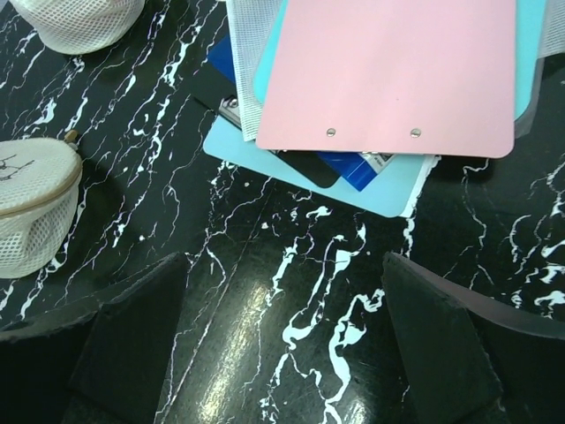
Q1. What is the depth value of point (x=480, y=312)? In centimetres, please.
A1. 8.2

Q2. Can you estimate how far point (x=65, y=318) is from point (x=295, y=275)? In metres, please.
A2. 0.236

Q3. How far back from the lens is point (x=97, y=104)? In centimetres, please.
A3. 44.0

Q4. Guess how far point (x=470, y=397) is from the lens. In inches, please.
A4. 3.1

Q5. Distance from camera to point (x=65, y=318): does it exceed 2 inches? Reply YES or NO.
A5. YES.

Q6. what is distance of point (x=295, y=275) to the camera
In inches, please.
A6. 12.1

